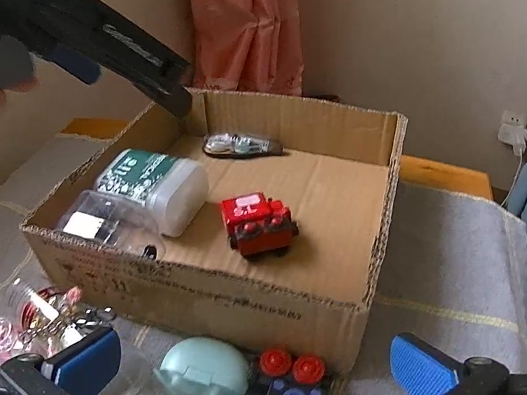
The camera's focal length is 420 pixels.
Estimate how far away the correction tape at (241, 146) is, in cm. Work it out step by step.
Actual size ≈ 8.4 cm
Edge pixels: (203, 145), (282, 148)
Apparent size = √((282 − 203)² + (148 − 145)²) = 79 px
Distance from the camera = focal length × actual size ÷ apparent size = 420 × 8.4 ÷ 79 = 44.7 cm
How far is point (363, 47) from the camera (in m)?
1.065
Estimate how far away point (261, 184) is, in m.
0.406
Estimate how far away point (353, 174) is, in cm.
41.2
